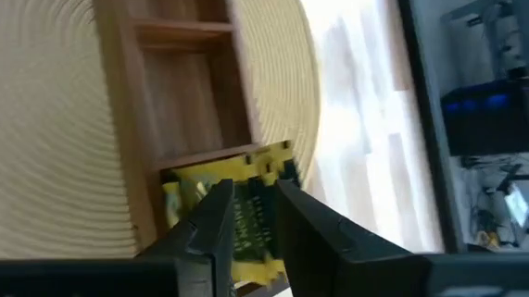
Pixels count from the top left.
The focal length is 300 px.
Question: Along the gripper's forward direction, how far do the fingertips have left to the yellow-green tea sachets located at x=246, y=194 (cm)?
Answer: 3.6 centimeters

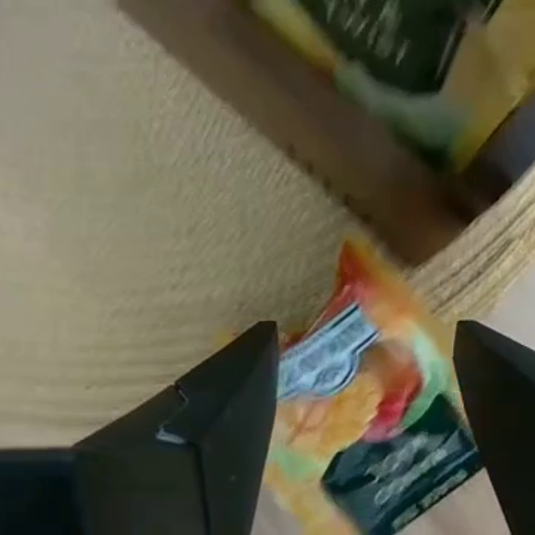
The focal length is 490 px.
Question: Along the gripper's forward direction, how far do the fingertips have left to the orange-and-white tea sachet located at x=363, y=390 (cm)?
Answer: 1.0 centimeters

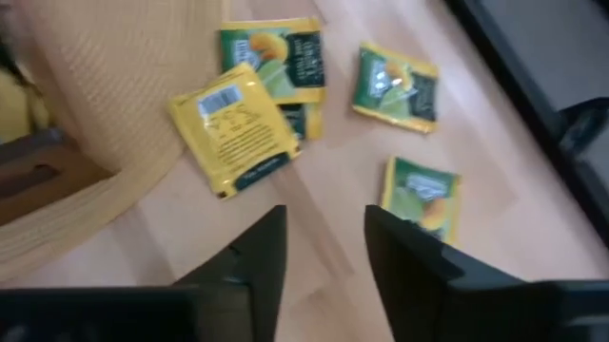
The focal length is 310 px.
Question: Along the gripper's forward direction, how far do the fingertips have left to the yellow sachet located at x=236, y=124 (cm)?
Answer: 11.0 centimeters

